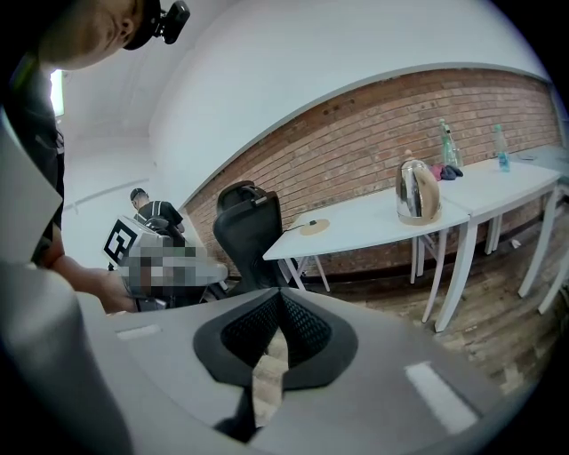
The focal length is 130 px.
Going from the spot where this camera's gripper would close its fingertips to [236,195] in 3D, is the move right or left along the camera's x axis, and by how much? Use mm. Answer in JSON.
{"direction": "left", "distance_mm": 231}

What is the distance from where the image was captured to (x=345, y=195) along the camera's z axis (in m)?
0.908

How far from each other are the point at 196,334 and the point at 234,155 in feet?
4.167

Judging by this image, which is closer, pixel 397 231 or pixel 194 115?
pixel 397 231

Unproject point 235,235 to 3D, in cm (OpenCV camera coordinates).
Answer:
(-20.9, 6.3, 58.4)

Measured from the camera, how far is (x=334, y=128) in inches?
30.57

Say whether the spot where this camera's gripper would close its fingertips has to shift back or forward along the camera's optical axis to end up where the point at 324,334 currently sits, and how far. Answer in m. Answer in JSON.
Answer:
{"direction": "back", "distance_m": 0.053}

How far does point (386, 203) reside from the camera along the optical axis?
0.578 m

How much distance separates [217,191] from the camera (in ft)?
4.938

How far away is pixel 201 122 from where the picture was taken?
1067 millimetres

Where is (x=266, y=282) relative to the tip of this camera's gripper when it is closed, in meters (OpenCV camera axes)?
(-0.085, 0.306, 0.643)

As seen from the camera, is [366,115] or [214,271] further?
[366,115]

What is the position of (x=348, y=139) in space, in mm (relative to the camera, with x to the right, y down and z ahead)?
(444, -544, 764)

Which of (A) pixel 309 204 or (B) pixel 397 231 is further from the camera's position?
(A) pixel 309 204

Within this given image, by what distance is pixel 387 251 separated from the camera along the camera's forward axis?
2.970ft

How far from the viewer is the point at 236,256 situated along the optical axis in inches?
23.40

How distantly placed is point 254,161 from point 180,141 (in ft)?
3.672

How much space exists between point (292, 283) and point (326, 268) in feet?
1.791

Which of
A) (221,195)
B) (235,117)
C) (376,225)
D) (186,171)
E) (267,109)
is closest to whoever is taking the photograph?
(376,225)

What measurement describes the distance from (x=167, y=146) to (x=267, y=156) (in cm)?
170.1

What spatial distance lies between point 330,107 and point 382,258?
1.201 m

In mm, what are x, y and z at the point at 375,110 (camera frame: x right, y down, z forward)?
(599, -706, 614)

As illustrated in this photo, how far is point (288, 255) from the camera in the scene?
0.550 m

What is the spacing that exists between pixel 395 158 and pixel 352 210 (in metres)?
0.479

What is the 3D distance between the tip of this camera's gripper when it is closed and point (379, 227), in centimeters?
48.1

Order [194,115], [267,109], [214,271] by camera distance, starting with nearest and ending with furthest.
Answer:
[214,271]
[267,109]
[194,115]

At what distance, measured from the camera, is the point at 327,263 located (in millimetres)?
1184
